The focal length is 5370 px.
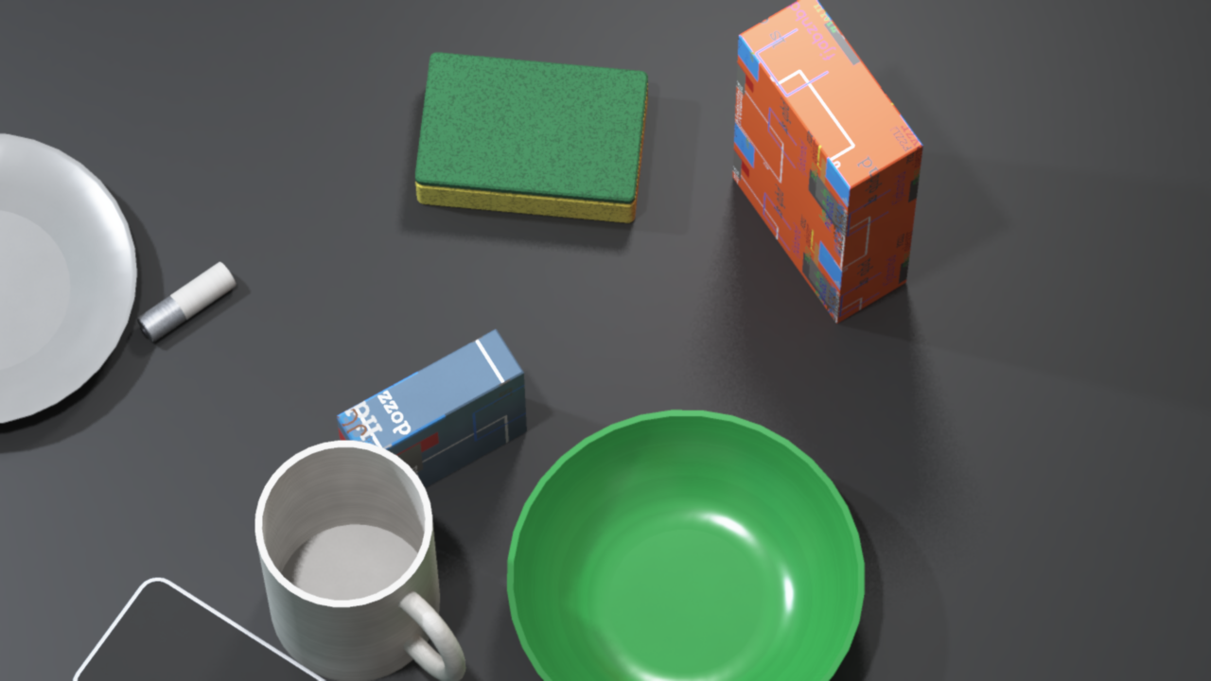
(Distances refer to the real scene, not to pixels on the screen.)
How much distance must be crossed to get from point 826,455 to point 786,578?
0.226 ft

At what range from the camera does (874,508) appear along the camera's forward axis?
2.594 meters

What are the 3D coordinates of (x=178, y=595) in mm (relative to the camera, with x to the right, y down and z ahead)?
(-205, 122, 2570)

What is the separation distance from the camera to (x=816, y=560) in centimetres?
256.6

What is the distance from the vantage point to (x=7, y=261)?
8.662 feet

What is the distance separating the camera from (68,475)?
8.538 feet

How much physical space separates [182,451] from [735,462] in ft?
0.884

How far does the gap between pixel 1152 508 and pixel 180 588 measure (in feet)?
1.543

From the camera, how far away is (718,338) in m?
2.628

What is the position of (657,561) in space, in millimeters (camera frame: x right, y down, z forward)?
(25, 106, 2580)

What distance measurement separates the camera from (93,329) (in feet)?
8.583

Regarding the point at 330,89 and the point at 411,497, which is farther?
the point at 330,89

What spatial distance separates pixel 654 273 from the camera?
2.641 metres

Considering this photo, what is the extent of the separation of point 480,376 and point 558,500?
0.077 meters

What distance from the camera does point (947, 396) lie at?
261.6 centimetres
